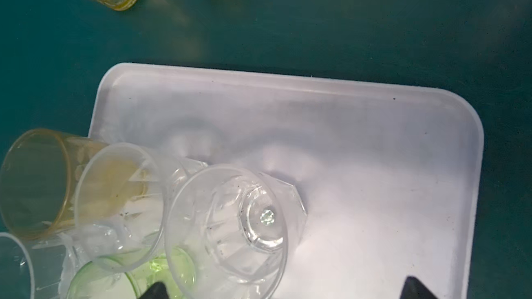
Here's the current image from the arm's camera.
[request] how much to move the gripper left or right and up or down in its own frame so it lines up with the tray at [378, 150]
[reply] right 8.6 centimeters, down 2.4 centimeters
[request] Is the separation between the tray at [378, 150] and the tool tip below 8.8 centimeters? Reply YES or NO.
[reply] NO
